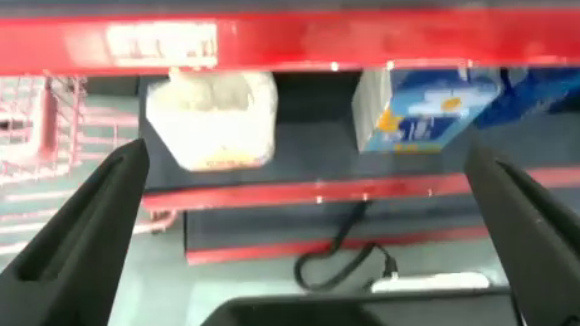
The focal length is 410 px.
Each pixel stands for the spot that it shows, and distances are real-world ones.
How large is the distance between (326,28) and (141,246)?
105.0 centimetres

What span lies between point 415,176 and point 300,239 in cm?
44.2

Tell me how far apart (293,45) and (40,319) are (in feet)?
0.76

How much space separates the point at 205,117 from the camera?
1.629 ft

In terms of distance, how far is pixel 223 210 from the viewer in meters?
1.04

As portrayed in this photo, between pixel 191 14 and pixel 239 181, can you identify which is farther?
pixel 239 181

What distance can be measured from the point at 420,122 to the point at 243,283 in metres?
0.76

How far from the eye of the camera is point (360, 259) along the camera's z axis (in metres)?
1.08

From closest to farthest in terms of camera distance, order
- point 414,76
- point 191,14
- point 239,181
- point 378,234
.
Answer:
point 191,14 → point 414,76 → point 239,181 → point 378,234

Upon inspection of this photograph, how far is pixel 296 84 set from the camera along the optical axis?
69.9 centimetres

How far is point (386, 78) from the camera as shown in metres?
0.50

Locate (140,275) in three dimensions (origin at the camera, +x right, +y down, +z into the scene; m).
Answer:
(-0.425, 0.315, 1.142)

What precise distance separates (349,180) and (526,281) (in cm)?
56.7

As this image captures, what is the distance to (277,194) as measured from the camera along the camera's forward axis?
2.227ft

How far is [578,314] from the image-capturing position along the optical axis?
0.264 feet

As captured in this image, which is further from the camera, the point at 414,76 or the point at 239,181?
the point at 239,181

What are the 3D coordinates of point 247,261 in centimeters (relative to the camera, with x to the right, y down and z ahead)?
(-12.3, 27.5, 115.1)

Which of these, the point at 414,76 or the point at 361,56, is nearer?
the point at 361,56

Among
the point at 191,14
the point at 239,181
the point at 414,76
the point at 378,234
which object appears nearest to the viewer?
the point at 191,14

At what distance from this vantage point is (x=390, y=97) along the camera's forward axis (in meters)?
0.50

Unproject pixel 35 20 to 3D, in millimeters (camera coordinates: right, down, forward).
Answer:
(-158, -88, 250)

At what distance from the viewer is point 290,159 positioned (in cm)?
66.6

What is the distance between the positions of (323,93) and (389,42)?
42.2 cm
